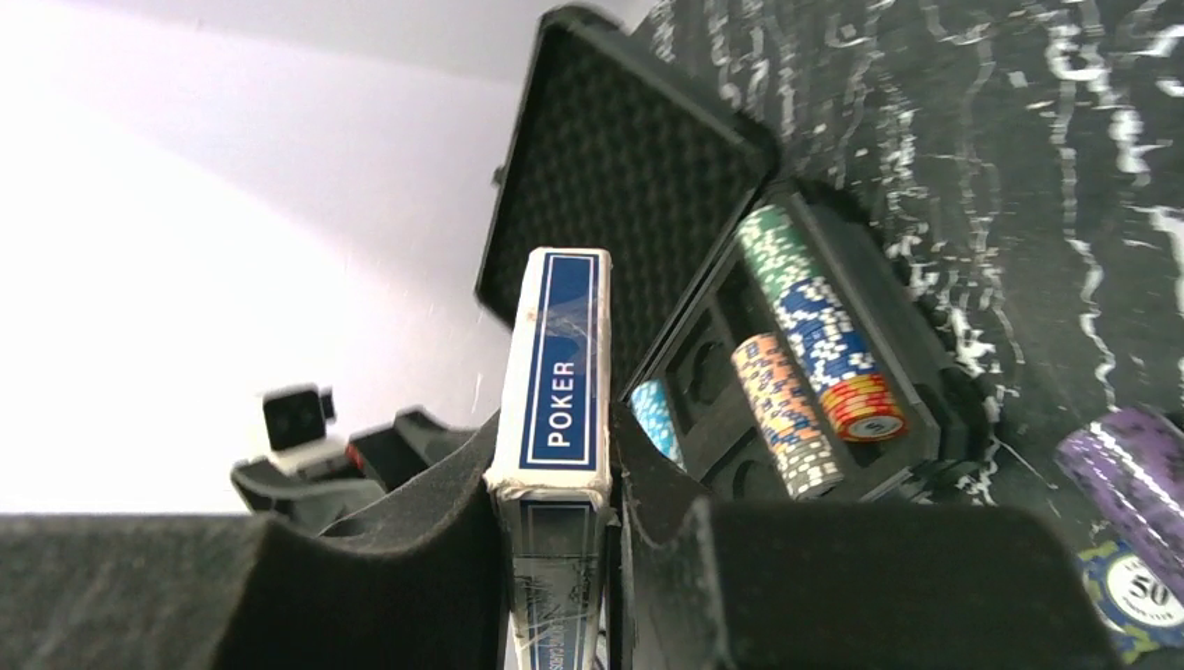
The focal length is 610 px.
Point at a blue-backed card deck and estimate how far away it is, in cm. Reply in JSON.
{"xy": [549, 478], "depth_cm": 9.3}
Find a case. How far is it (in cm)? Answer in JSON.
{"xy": [634, 175], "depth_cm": 49.9}
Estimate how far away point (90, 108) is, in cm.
72.6
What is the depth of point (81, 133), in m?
0.721
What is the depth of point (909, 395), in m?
0.298
